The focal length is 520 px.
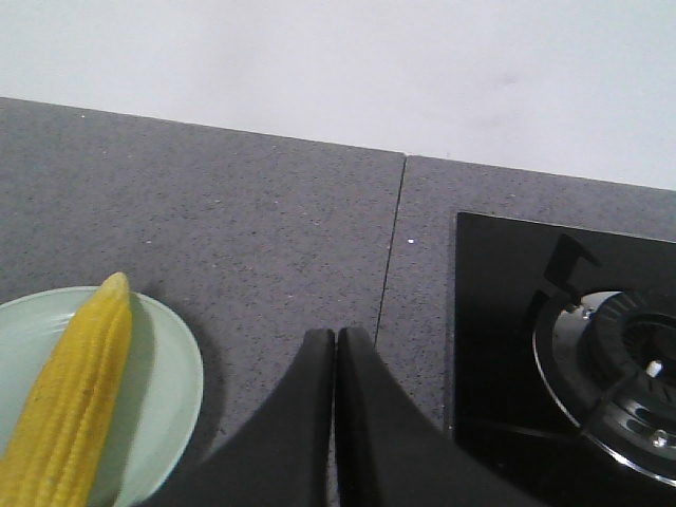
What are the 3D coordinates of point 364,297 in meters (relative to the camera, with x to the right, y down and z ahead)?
(0.022, 0.052, 0.442)

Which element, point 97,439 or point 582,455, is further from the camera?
point 582,455

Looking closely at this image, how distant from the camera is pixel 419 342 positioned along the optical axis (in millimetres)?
406

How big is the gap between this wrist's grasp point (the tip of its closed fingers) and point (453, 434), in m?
0.256

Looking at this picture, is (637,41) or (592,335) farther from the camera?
(637,41)

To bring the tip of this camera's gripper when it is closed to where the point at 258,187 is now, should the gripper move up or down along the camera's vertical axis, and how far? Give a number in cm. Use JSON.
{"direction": "up", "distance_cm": 8.1}

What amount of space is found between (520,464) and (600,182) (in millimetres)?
375

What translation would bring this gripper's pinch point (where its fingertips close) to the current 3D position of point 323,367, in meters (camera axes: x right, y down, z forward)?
(-0.003, -0.006, -0.023)

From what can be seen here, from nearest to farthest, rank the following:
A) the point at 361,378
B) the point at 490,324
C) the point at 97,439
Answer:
the point at 361,378, the point at 97,439, the point at 490,324

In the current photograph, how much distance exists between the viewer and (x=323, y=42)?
0.555 metres

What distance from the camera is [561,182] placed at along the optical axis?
587 millimetres

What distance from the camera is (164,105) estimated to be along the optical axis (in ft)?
2.097

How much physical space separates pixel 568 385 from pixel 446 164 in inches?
12.02

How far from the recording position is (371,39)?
544mm

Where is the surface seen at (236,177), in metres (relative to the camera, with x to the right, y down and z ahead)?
(-0.111, -0.062, 0.568)

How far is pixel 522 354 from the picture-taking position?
39.7 cm

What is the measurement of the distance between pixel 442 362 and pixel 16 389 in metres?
0.295

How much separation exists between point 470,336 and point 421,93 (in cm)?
28.6

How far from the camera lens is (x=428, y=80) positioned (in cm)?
56.2

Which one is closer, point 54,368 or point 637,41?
point 54,368

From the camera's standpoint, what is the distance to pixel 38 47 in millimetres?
620

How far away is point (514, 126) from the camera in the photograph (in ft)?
1.897

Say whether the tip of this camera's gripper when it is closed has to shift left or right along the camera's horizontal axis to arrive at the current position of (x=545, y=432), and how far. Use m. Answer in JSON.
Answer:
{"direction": "right", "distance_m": 0.136}

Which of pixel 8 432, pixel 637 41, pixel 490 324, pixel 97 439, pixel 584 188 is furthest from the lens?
pixel 584 188

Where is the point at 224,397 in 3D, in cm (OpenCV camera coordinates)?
(-7.9, 11.2, 36.4)

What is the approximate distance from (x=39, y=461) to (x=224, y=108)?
444 millimetres

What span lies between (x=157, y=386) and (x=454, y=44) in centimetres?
41.9
